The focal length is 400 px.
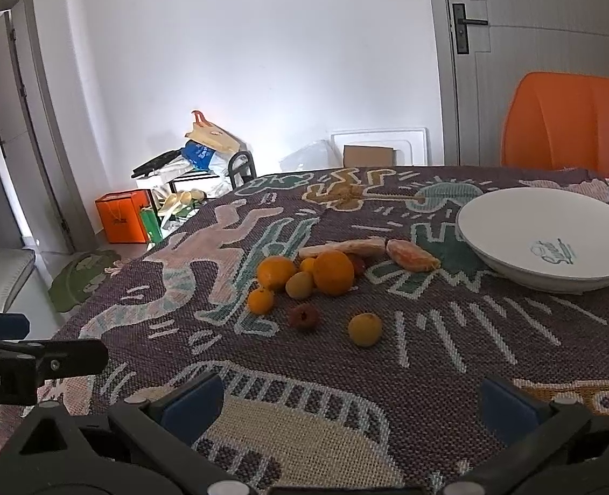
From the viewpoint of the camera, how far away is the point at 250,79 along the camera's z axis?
196.4 cm

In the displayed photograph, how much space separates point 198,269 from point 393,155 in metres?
1.54

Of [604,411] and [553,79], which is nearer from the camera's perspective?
[604,411]

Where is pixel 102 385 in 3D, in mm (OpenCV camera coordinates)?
(-188, 120, 317)

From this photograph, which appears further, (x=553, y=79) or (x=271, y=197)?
(x=553, y=79)

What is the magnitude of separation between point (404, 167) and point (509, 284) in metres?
0.38

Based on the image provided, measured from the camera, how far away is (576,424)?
63mm

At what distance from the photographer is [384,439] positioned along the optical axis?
229 millimetres

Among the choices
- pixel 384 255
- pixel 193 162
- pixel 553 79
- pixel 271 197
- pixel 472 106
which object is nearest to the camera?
pixel 384 255

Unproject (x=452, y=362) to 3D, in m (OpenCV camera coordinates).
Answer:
(0.108, 0.084, 0.274)

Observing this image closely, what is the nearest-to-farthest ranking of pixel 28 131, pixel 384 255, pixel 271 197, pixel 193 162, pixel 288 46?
pixel 384 255 < pixel 271 197 < pixel 288 46 < pixel 193 162 < pixel 28 131

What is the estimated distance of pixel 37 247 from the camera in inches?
121.11

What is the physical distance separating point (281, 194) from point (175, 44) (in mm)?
1874

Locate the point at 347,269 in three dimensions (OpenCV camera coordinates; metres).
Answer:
(0.039, 0.020, 0.370)

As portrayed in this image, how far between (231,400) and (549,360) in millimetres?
242

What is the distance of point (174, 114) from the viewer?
2.24m

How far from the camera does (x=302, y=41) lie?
69.96 inches

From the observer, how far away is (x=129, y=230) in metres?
2.56

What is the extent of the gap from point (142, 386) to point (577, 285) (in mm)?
379

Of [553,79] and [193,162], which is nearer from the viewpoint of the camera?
[553,79]

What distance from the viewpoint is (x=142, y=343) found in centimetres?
36.4

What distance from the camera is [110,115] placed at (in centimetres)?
239.9

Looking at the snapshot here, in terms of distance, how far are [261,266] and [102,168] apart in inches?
107.77
